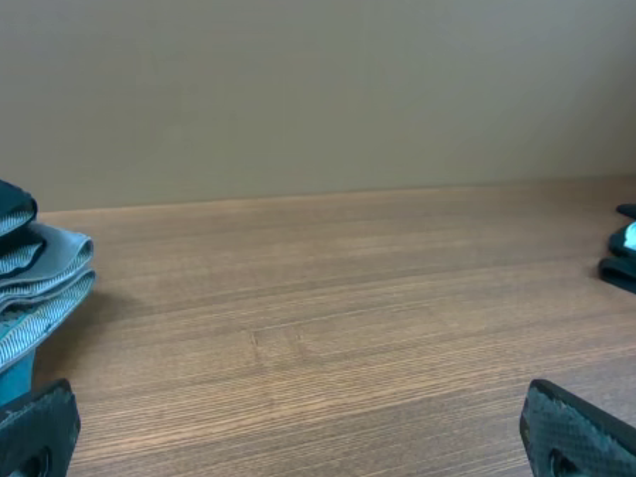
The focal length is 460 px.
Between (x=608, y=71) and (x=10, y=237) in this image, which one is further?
(x=608, y=71)

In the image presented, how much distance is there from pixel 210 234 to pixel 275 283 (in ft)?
0.408

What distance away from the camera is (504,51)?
0.644 metres

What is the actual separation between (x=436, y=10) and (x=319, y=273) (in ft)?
1.229

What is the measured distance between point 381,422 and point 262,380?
0.091 meters

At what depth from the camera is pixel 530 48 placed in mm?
654

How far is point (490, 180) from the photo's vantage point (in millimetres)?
751

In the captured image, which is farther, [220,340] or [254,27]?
[254,27]

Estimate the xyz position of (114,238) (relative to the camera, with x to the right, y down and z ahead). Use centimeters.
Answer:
(-22.8, 0.0, 50.6)

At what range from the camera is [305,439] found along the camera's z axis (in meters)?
0.296

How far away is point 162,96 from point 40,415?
51.2 centimetres

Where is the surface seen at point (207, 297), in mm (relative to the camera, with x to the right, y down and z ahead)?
(-103, 55, 423)

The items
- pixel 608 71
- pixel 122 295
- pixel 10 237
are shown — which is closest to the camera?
pixel 10 237

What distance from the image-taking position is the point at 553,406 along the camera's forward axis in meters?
0.085

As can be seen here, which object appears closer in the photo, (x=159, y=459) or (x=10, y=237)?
(x=159, y=459)

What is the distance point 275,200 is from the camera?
629 mm

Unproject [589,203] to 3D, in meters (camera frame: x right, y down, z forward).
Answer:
(0.415, -0.054, 0.709)

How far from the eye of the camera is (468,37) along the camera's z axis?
0.616m

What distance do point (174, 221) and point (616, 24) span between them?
2.255ft

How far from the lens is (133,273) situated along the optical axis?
0.447 meters

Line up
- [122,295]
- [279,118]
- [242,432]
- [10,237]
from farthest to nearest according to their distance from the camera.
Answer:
[279,118] > [122,295] > [10,237] > [242,432]

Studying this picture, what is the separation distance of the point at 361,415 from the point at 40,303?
24.5cm

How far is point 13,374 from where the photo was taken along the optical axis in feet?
0.949
